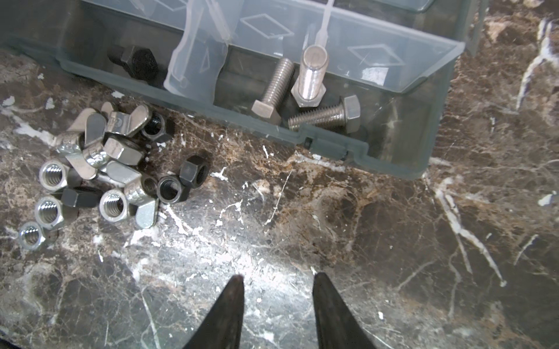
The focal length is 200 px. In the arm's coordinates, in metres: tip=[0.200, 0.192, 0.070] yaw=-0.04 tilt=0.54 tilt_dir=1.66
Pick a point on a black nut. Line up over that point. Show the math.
Black nut: at (195, 169)
Where the gripper would land: (283, 246)
Error right in the picture ~ -0.062 m
Error up in the picture ~ 0.057 m
Picture right, in the arm's axes = (cos(yaw), sin(yaw)) = (cos(-0.04), sin(-0.04)) = (0.999, -0.040)
Picture up, in the arm's axes = (-sin(yaw), cos(yaw)) = (0.040, 0.999)
Move = error right * picture right + error up * picture up = -0.062 * (0.999, -0.040) + 0.057 * (0.040, 0.999) = (-0.060, 0.059) m
Target = tip + move = (0.200, 0.192) + (-0.060, 0.059) = (0.140, 0.251) m
Distance to move = sqrt((-0.060)**2 + 0.059**2) = 0.084 m
Lined up already (within 0.02 m)? 0.084 >= 0.02, so no
